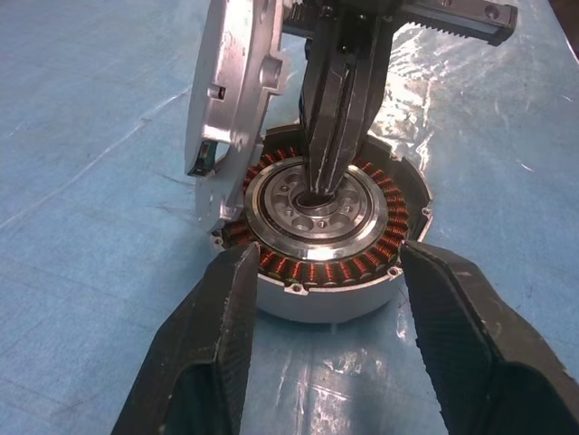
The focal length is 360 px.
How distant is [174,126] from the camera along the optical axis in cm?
22.4

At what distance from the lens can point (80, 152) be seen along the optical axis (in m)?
0.203

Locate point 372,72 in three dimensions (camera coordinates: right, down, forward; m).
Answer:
(0.031, -0.056, 0.135)

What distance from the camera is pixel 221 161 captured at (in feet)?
0.348

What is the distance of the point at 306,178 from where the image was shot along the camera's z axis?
146 millimetres

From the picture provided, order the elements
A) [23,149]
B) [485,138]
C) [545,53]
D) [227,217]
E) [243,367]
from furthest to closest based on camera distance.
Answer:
[545,53], [485,138], [23,149], [227,217], [243,367]

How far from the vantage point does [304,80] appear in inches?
5.36

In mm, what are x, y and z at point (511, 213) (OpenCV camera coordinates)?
(112, -3, 179)

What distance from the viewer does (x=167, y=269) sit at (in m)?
0.153

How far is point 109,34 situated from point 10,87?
0.325 feet

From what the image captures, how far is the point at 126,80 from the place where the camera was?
25.8cm

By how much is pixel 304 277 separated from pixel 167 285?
6.0cm

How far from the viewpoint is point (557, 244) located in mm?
168

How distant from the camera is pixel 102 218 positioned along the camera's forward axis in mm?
171

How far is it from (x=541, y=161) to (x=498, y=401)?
199 mm

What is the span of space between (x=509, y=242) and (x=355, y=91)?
0.104m

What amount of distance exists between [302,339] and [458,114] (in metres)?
0.198

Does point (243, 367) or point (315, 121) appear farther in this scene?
point (315, 121)

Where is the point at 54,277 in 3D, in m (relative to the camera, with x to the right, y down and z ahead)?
(-0.100, 0.024, 0.148)

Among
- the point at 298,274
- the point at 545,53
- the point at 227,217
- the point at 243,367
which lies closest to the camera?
the point at 243,367

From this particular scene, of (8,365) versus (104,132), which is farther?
(104,132)

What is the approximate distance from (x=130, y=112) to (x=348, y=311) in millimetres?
192

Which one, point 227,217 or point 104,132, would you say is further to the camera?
point 104,132
